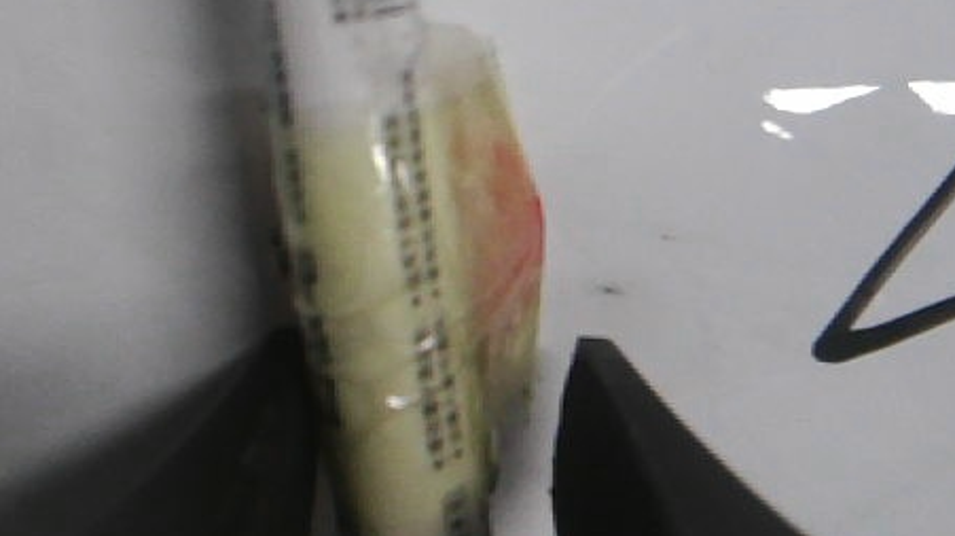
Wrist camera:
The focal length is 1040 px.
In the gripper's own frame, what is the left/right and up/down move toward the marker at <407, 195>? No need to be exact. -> 3 mm left and 32 mm up
